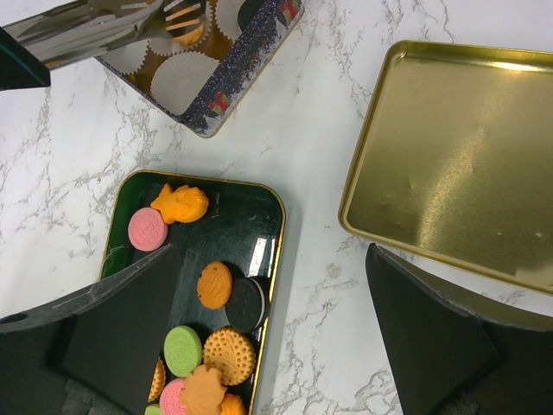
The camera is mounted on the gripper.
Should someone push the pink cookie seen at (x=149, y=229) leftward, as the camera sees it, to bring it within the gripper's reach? no
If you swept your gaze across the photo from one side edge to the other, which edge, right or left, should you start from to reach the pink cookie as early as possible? left
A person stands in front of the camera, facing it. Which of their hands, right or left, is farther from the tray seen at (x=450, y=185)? right
